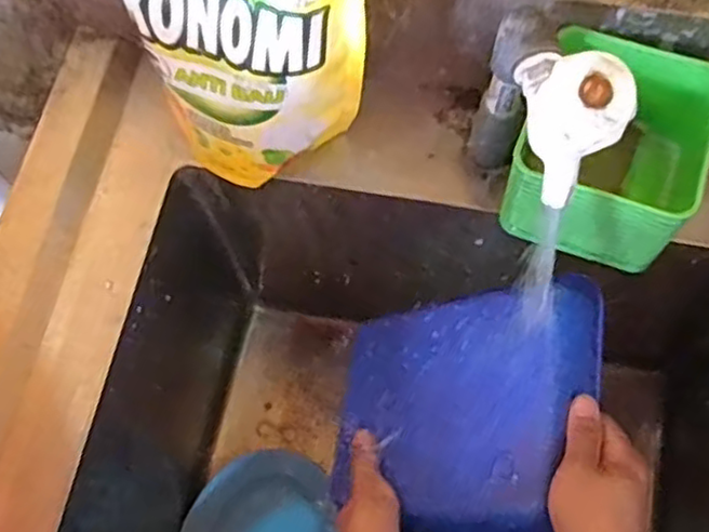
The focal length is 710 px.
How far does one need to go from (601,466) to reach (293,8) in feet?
1.101

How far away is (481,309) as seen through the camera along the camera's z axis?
0.558 meters

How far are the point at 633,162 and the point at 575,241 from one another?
8.3 cm

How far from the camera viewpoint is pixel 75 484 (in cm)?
49.8

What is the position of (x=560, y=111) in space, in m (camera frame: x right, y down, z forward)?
(0.101, -0.073, 0.351)

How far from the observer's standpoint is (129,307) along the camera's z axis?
1.796 feet

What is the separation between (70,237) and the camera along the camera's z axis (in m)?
0.565

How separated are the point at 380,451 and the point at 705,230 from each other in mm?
307

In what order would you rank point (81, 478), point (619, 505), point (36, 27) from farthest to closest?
point (36, 27) → point (81, 478) → point (619, 505)

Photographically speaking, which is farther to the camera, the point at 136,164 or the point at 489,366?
the point at 136,164

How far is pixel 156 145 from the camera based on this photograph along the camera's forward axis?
0.604 m

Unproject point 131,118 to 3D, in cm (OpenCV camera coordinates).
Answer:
(-18.1, -11.8, 61.2)

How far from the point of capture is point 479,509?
0.488 metres

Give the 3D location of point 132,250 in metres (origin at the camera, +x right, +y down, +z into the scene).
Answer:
(-0.171, -0.010, 0.566)

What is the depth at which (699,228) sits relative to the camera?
53.7cm

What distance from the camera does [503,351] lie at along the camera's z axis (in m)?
0.525

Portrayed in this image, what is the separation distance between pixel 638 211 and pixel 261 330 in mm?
463

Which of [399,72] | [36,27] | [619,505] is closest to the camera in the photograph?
[619,505]

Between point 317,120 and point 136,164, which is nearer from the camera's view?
point 317,120

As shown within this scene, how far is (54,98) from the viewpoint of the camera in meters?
0.608

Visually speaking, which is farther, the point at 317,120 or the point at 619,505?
the point at 317,120

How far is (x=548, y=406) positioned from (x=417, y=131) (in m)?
0.243

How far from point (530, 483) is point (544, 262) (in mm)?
153
